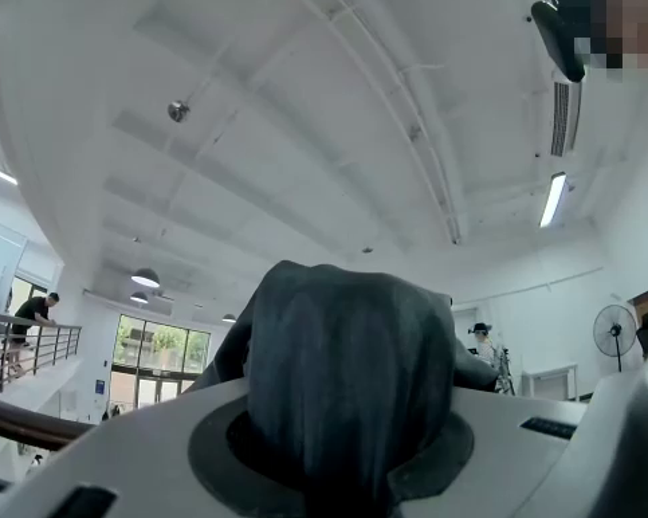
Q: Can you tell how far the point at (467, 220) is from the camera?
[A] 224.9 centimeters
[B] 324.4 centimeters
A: [B] 324.4 centimeters
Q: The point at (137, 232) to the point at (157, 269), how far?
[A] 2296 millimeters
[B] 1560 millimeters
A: [B] 1560 millimeters
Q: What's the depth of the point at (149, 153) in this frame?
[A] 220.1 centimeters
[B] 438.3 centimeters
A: [A] 220.1 centimeters
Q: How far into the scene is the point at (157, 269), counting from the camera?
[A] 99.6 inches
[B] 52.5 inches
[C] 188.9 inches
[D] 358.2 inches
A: [C] 188.9 inches
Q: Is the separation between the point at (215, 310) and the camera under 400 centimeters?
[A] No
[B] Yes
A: [A] No
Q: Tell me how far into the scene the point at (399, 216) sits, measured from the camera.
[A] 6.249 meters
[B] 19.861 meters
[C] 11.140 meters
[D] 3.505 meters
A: [D] 3.505 meters
